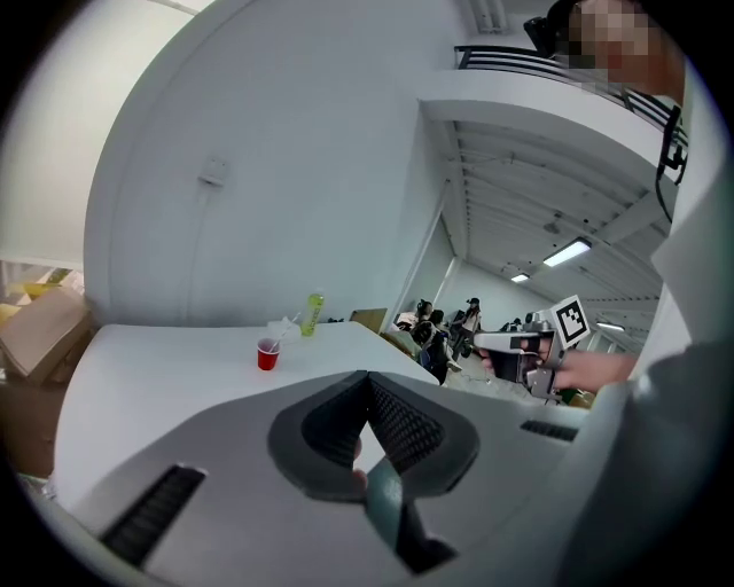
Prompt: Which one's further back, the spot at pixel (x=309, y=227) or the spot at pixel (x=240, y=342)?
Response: the spot at pixel (x=309, y=227)

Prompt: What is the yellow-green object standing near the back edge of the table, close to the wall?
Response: It is a bottle.

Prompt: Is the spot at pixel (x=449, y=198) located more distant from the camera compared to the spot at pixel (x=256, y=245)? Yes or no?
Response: yes

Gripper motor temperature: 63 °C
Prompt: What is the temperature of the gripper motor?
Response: 63 °C

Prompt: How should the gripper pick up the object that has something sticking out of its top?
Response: Grip it gently around the sides and keep it upright so that it isn't crushed or tipped over.

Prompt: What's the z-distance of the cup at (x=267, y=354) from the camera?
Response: 40.9 cm

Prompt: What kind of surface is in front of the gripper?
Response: It is a plain white tabletop set against a white wall.

